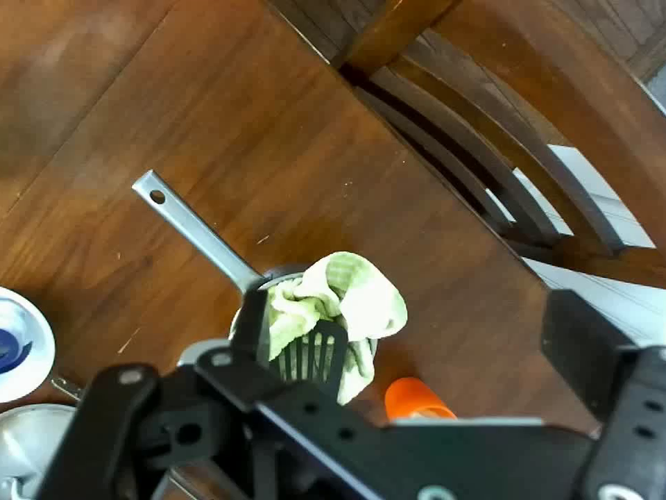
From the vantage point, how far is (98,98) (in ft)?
1.57

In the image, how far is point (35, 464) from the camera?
0.55m

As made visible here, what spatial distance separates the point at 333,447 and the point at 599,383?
0.09 meters

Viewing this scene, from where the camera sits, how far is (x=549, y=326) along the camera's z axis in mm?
160

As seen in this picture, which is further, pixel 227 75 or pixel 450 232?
pixel 450 232

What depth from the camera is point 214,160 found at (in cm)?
51.7

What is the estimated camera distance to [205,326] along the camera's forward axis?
0.56 metres

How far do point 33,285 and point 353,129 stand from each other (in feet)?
1.21

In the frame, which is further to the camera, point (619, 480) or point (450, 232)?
point (450, 232)

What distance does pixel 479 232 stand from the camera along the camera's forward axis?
0.60 meters

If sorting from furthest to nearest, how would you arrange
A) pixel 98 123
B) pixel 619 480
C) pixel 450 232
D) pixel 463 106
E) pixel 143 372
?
pixel 450 232, pixel 463 106, pixel 98 123, pixel 143 372, pixel 619 480

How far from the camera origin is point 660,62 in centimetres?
143.0

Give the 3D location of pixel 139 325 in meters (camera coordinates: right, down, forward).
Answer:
(-0.211, 0.082, 0.546)

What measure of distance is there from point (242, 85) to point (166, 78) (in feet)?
0.24

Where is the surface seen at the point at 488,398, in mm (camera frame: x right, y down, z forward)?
(202, 194, 670)

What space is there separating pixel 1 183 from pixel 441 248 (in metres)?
0.47

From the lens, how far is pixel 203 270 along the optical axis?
54.5cm

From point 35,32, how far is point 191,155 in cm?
17.3

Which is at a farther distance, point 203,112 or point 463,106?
point 463,106

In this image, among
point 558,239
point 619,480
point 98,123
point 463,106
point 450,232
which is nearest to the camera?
point 619,480

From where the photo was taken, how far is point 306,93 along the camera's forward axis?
0.52 meters

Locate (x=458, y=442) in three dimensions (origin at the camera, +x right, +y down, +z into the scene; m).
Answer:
(0.023, 0.035, 0.094)

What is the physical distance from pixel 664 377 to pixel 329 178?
45.4 centimetres
